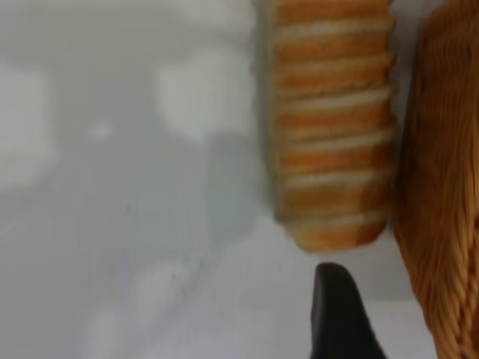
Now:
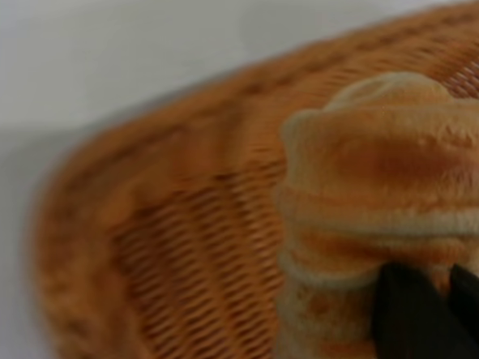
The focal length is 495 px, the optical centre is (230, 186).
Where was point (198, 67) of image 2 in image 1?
out of view
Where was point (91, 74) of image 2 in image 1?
out of view
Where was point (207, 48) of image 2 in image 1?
out of view
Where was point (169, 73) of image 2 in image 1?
out of view
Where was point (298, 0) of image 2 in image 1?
out of view
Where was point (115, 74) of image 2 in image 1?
out of view
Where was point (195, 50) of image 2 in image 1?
out of view
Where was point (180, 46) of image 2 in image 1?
out of view
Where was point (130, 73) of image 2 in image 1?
out of view
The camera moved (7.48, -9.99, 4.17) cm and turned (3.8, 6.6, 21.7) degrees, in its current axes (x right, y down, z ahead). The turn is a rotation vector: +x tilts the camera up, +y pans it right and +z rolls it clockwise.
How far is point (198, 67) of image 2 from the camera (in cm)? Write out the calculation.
Match in image 1: out of view, so can't triangulate
Depth ≈ 22.0 cm
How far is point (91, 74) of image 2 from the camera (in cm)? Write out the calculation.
Match in image 1: out of view, so can't triangulate
Depth ≈ 20.3 cm
